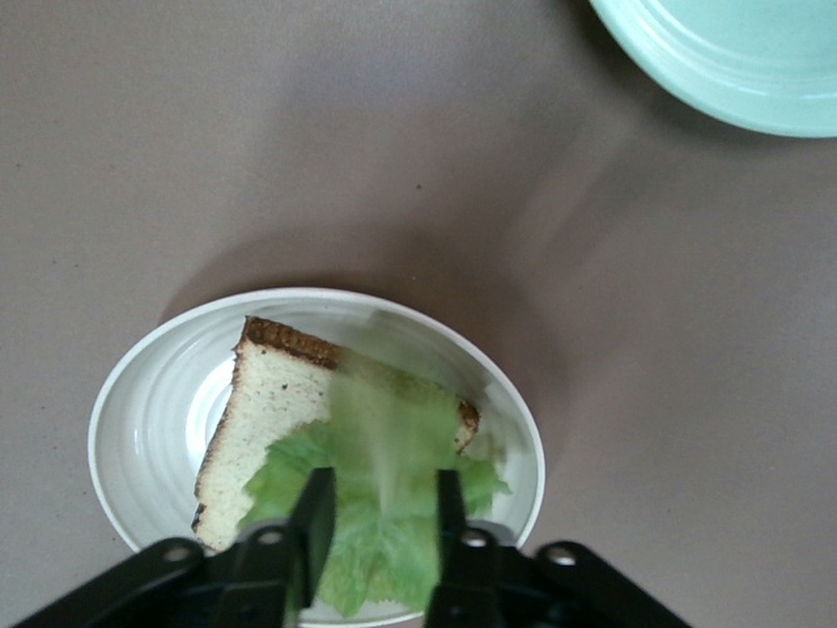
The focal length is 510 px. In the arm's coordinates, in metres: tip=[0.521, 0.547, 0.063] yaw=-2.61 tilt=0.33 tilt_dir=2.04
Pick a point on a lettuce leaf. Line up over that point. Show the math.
Lettuce leaf: pixel (379, 497)
Going straight down, the gripper lands at: (394, 428)
Offset right in the image: about -0.005 m
Offset up in the image: about -0.012 m
Image right, in the arm's axes = (cos(yaw), sin(yaw)) = (cos(-2.61), sin(-2.61)) = (-0.862, -0.507)
Image up, in the arm's axes = (-sin(yaw), cos(yaw)) = (0.507, -0.862)
Move = offset right * image right + offset up * image up = -0.005 * (-0.862, -0.507) + (-0.012) * (0.507, -0.862) = (-0.002, 0.013) m
New position = tip + move = (0.521, 0.547) + (-0.002, 0.013) = (0.519, 0.560) m
Length of the move = sqrt((-0.002)^2 + 0.013^2) = 0.013 m
Lined up before the move (within 0.02 m)? 0.013 < 0.02, so yes
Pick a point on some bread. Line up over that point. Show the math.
Bread: pixel (268, 406)
Going straight down, the gripper lands at: (394, 428)
Offset right in the image: about -0.054 m
Offset up in the image: about -0.001 m
Image right, in the arm's axes = (cos(yaw), sin(yaw)) = (cos(-2.61), sin(-2.61)) = (-0.862, -0.507)
Image up, in the arm's axes = (-sin(yaw), cos(yaw)) = (0.507, -0.862)
Move = offset right * image right + offset up * image up = -0.054 * (-0.862, -0.507) + (-0.001) * (0.507, -0.862) = (0.046, 0.028) m
New position = tip + move = (0.521, 0.547) + (0.046, 0.028) = (0.567, 0.575) m
Length of the move = sqrt(0.046^2 + 0.028^2) = 0.054 m
Lined up before the move (within 0.02 m)? 0.054 >= 0.02, so no
